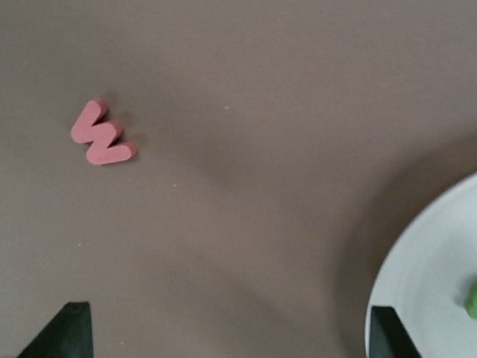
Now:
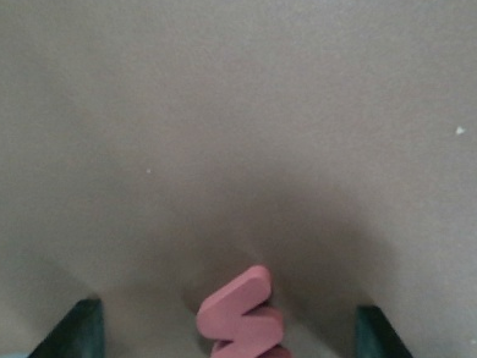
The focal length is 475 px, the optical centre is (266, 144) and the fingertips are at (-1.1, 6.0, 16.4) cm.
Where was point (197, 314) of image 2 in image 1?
[71, 131]
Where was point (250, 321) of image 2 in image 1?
[98, 128]
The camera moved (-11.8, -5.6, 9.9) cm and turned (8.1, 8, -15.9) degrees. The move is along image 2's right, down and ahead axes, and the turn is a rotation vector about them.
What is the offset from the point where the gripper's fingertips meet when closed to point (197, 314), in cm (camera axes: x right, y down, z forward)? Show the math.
Same point in image 1: (71, 131)
Lens distortion: small
With the camera's turn undone = (71, 131) rotated by (-8.1, -8, 15.9) degrees = (-8, 133)
Shift in x = -8 - 197 = -205 px
Pixels from centre = -8 - 266 = -274 px
Depth = (focal length · move right - pixels from centre · move ahead) / shift = (475 · (-11.8) - (-274) · 9.9) / (-205) = (-5605 - (-2712.6)) / (-205) = -2892.4 / (-205) = 14.1 cm
Right of the camera = (x - centre x) · depth / focal length = (197 - 266) · 14.1 / 475 = -2.0 cm
Down from the camera = (y - centre y) · depth / focal length = (314 - 144) · 14.1 / 475 = 5.0 cm
From the fingertips = (right, down, depth) - fingertips = (-2.0, 5.0, 14.1) - (-1.1, 6.0, 16.4) = (-0.9, -1.0, -2.3) cm
Would closing now pinch that exact spot? maybe
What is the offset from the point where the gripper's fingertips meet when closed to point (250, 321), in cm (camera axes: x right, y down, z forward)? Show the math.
Same point in image 1: (98, 128)
Lens distortion: small
With the camera's turn undone = (98, 128) rotated by (-8.1, -8, 15.9) degrees = (22, 138)
Shift in x = 22 - 250 = -228 px
Pixels from centre = 22 - 266 = -244 px
Depth = (focal length · move right - pixels from centre · move ahead) / shift = (475 · (-11.8) - (-244) · 9.9) / (-228) = (-5605 - (-2415.6)) / (-228) = -3189.4 / (-228) = 14.0 cm
Right of the camera = (x - centre x) · depth / focal length = (250 - 266) · 14.0 / 475 = -0.5 cm
Down from the camera = (y - centre y) · depth / focal length = (321 - 144) · 14.0 / 475 = 5.2 cm
From the fingertips = (right, down, depth) - fingertips = (-0.5, 5.2, 14.0) - (-1.1, 6.0, 16.4) = (0.6, -0.8, -2.4) cm
Would closing now pinch that exact spot? maybe
